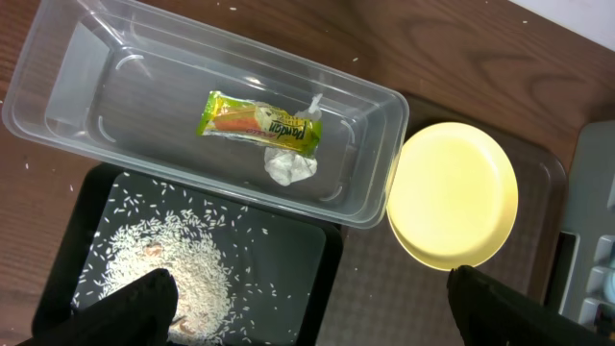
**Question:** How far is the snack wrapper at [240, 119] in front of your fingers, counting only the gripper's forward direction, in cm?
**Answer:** 25.8 centimetres

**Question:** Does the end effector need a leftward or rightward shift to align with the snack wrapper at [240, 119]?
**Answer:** Left

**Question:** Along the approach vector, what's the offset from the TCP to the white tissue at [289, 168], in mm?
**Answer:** 240 millimetres

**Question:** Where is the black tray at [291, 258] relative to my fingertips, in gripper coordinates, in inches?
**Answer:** Left 0.8 inches, down 7.2 inches, forward 8.7 inches

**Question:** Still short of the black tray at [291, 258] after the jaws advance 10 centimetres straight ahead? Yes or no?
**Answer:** Yes

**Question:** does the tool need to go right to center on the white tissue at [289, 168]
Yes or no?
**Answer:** No

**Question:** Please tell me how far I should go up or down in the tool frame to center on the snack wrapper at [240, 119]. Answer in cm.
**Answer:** Down 2.4 centimetres

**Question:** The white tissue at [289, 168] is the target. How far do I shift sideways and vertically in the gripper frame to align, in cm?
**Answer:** Left 2.2 centimetres, down 7.4 centimetres

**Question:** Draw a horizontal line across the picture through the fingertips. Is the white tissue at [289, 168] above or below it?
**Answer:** Above

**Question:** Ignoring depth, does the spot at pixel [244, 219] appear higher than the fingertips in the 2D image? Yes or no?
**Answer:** Yes

